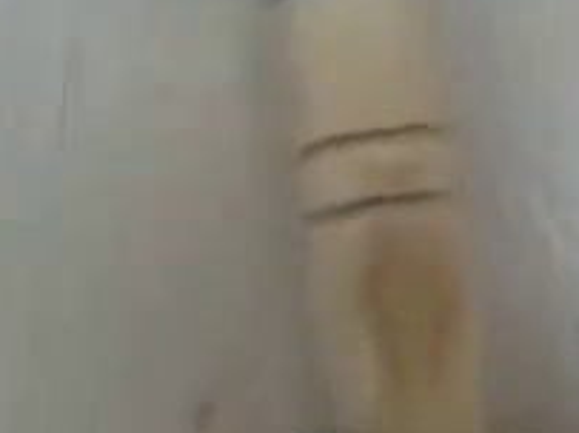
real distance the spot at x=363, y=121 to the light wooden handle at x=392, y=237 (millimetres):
14
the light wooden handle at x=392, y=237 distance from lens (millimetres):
102
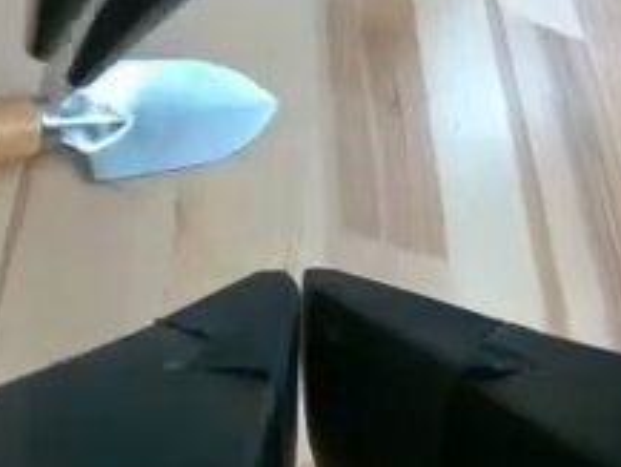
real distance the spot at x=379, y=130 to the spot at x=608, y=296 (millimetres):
93
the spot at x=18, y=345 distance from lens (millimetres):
212
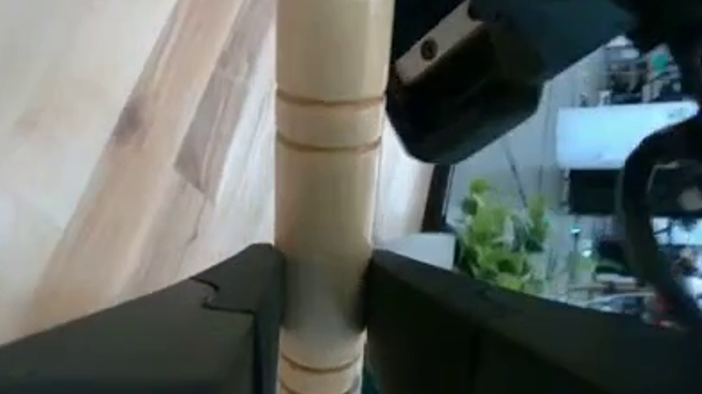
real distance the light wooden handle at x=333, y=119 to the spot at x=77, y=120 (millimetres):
199
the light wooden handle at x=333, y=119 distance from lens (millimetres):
85
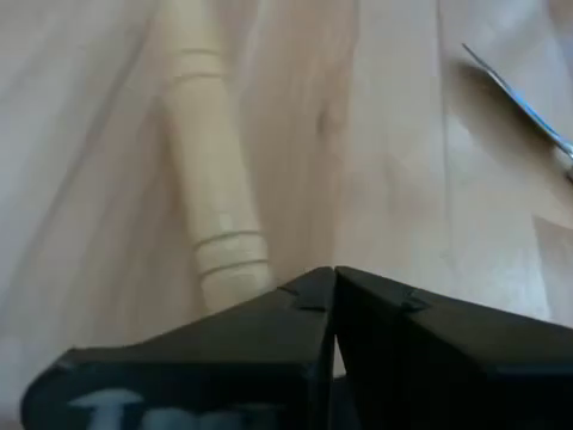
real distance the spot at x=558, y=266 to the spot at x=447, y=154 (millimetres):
62
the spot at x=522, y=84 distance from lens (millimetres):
200
